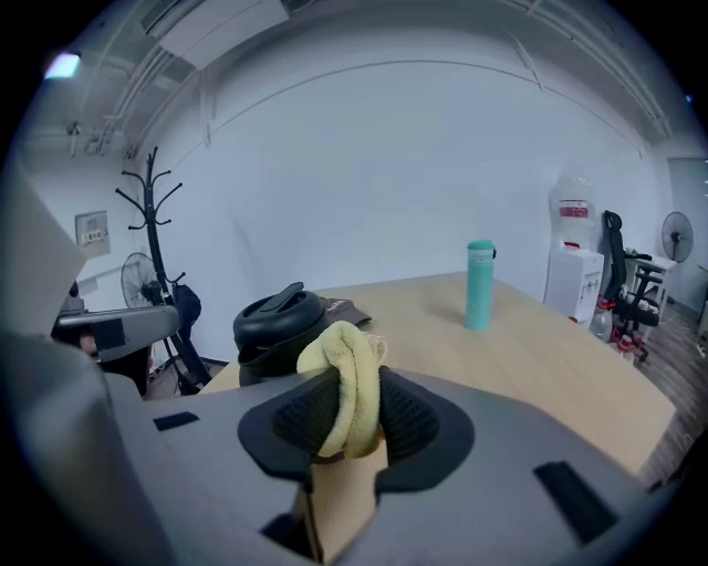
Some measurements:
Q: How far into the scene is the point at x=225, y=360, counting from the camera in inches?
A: approximately 61.2 in
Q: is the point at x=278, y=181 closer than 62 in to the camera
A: yes
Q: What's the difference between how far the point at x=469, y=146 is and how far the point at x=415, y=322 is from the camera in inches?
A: approximately 7.6 in
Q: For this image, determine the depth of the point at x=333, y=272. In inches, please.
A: approximately 40.7 in
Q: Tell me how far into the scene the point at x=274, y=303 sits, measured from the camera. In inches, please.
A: approximately 6.2 in
